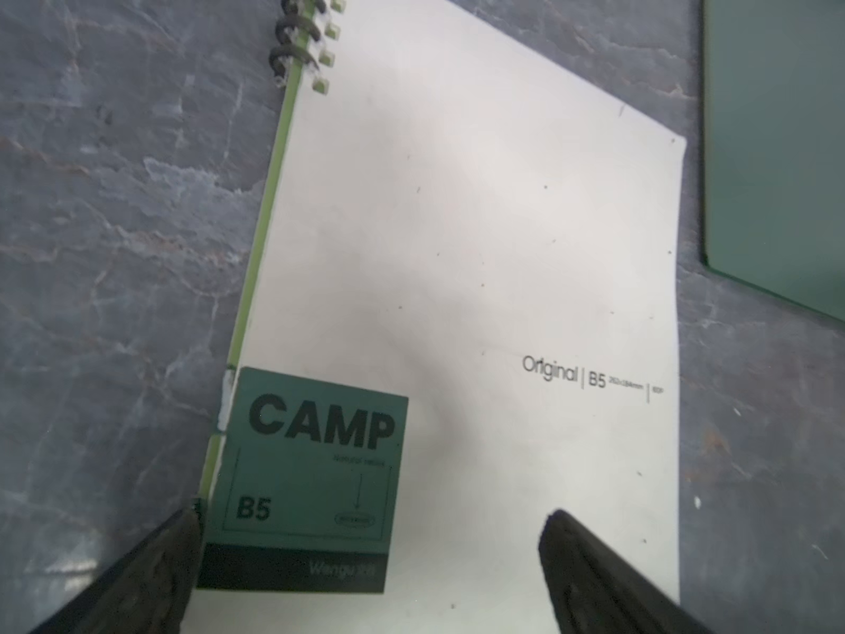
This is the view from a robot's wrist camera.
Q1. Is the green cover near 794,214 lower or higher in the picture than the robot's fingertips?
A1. higher

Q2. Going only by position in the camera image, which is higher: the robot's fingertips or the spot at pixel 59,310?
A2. the spot at pixel 59,310

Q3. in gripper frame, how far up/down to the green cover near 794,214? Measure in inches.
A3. up: 1.7 in

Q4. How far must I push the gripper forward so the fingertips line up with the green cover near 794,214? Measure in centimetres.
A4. about 16.2 cm

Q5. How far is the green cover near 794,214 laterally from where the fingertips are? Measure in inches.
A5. right: 10.3 in

